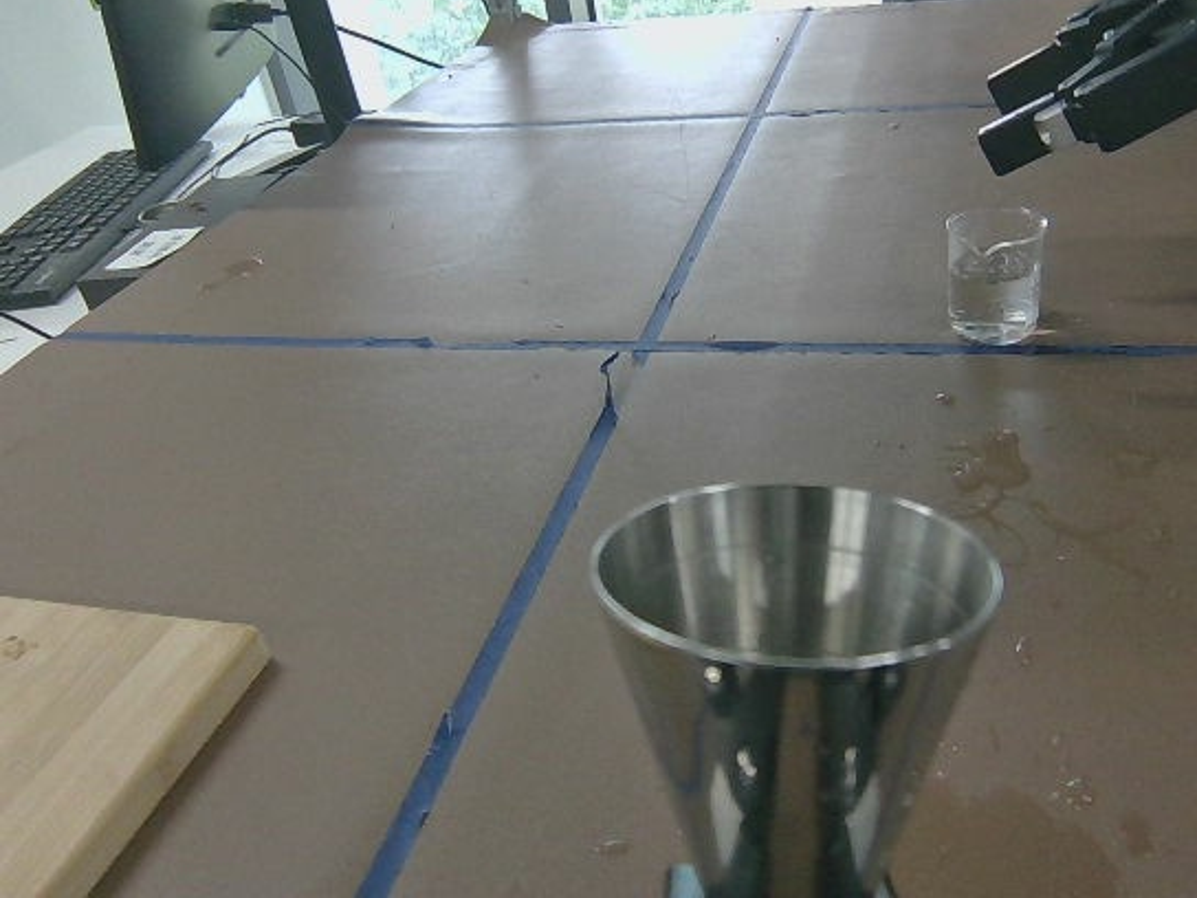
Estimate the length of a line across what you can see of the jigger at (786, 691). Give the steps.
Actual size ≈ 5.8 cm
Edges: (632, 691), (958, 691)
Size in pixels = 958 - 632 = 326 px
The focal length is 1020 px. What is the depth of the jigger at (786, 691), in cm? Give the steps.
Depth = focal length × actual size / size in pixels = 1020 × 5.8 / 326 = 18.1 cm
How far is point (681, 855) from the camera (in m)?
0.305
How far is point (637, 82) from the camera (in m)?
1.035
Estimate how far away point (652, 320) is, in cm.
59.7
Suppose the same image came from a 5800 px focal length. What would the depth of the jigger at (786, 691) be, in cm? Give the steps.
Depth = focal length × actual size / size in pixels = 5800 × 5.8 / 326 = 103.2 cm
